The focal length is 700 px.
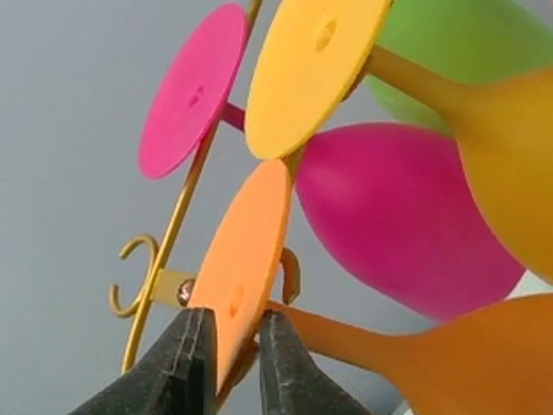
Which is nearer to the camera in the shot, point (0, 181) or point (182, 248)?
point (0, 181)

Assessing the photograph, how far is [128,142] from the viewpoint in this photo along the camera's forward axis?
1.680ft

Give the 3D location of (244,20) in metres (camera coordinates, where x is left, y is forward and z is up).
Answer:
(0.012, 0.258, 0.069)

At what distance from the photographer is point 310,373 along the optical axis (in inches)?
4.02

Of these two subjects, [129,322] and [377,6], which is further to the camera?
[129,322]

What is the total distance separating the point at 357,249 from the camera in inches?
11.55

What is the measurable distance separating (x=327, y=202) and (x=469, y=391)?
133mm

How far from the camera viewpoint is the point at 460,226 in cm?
29.1

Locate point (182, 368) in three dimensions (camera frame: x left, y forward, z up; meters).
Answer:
(0.014, 0.104, -0.025)

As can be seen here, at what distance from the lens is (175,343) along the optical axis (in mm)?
117

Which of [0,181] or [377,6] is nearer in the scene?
[377,6]

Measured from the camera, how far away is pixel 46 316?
1.902 ft

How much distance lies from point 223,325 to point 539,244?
3.85 inches

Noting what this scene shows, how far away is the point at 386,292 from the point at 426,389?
134mm

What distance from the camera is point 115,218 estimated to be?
0.543 m

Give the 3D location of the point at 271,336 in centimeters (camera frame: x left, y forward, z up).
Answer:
(0.1, 12.1, -2.3)

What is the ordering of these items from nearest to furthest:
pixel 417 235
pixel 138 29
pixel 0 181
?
pixel 417 235 < pixel 138 29 < pixel 0 181

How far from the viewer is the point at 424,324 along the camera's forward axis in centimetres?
63.9

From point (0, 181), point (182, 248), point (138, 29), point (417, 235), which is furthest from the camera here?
point (182, 248)

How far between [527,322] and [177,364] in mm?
120

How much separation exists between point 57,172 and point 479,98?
1.277 ft

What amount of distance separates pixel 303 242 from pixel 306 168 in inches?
11.02

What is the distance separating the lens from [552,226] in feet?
0.643
